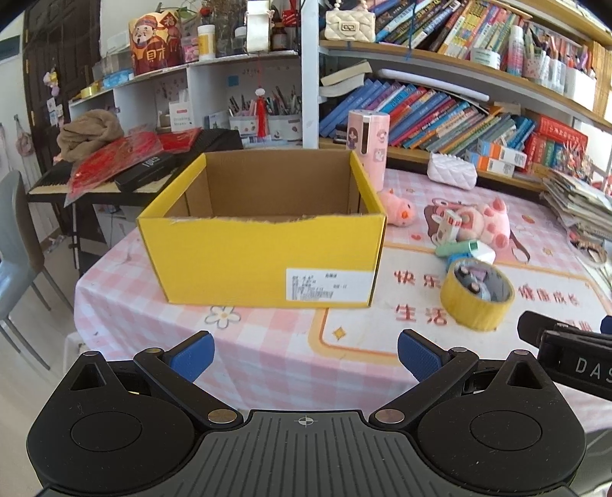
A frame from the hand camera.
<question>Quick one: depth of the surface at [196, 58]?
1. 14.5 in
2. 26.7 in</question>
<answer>2</answer>
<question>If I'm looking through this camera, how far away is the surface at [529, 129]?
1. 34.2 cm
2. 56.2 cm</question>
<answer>2</answer>
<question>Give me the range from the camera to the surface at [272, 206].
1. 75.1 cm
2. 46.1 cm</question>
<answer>2</answer>
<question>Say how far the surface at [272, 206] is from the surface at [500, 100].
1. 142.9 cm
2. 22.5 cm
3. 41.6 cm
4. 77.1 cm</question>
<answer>4</answer>
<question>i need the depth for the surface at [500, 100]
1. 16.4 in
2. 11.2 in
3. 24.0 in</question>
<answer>3</answer>
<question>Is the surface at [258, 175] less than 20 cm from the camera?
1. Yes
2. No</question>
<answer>2</answer>
